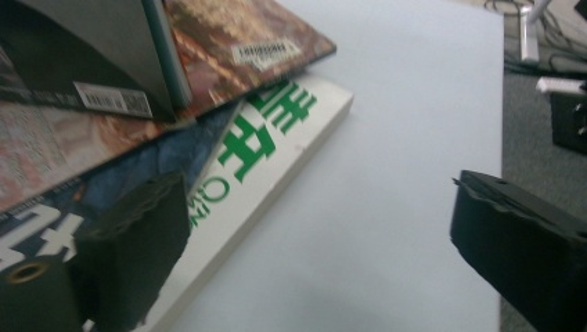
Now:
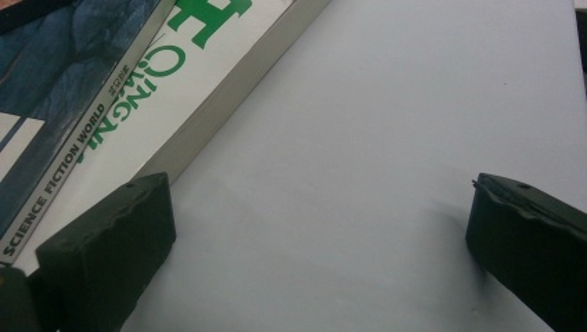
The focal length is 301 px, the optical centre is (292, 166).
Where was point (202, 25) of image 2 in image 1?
[241, 162]
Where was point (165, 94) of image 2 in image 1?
[216, 217]
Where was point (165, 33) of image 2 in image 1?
[215, 166]
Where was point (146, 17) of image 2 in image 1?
[206, 159]
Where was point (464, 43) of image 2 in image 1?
[421, 179]
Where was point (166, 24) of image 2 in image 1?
[216, 159]
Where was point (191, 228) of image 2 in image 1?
[223, 310]
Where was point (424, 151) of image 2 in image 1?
[384, 264]
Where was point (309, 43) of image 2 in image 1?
[312, 170]
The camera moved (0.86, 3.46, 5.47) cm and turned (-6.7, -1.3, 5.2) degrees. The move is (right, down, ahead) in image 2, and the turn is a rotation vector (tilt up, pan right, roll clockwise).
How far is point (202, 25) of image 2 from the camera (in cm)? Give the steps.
Same point in image 1: (241, 162)
Lens distortion: small
Corrected for the turn = (241, 162) rotated by (6.7, 1.3, -5.2) degrees = (246, 131)
Parallax in y = 131 − 25 = 106 px
Pixels from centre = 131 − 166 = -35 px
Depth = (focal length × move down − pixels from centre × move ahead) / parallax = (301 × 3.46 − (-35) × 5.47) / 106 = (1041.46 − (-191.45)) / 106 = 1232.91 / 106 = 11.6 cm
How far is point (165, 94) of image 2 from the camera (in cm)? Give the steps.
Same point in image 1: (216, 217)
Lens distortion: small
Corrected for the turn = (216, 217) rotated by (6.7, 1.3, -5.2) degrees = (227, 187)
Parallax in y = 187 − 94 = 93 px
Pixels from centre = 187 − 166 = 21 px
Depth = (focal length × move down − pixels from centre × move ahead) / parallax = (301 × 3.46 − 21 × 5.47) / 93 = (1041.46 − 114.87) / 93 = 926.59 / 93 = 10.0 cm
